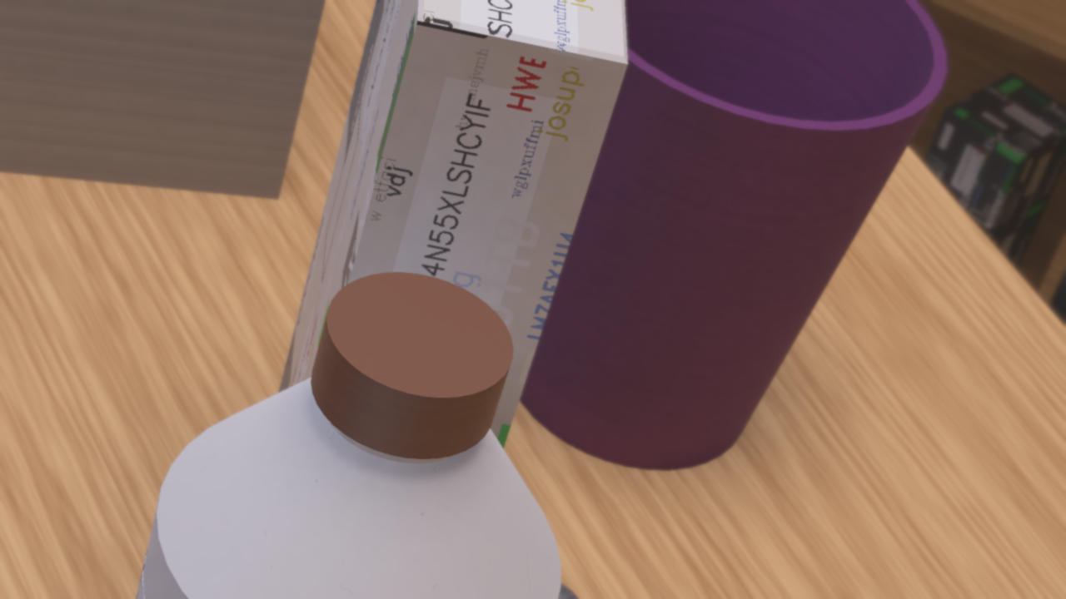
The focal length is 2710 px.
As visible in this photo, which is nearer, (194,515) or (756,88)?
(194,515)

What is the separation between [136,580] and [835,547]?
0.168 m

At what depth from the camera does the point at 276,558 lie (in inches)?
16.78

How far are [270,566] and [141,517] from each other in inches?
6.73

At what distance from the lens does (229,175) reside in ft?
2.245

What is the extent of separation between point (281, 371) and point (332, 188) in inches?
3.72

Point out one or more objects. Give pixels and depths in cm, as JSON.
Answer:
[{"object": "cup", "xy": [722, 213], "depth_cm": 58.5}]

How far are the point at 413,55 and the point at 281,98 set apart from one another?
231 millimetres

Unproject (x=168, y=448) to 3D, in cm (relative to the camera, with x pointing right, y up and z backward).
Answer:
(-8.2, -3.4, -61.0)

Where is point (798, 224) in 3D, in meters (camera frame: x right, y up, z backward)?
(0.058, 0.016, -0.591)

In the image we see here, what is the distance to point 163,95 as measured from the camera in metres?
0.665

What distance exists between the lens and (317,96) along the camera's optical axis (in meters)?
0.732

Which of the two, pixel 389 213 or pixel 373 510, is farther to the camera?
pixel 389 213

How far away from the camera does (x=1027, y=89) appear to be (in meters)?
1.887

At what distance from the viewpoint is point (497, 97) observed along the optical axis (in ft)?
1.476

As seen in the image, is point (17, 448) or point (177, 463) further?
point (17, 448)

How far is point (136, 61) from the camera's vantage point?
2.157ft

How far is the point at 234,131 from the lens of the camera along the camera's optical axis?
676 millimetres
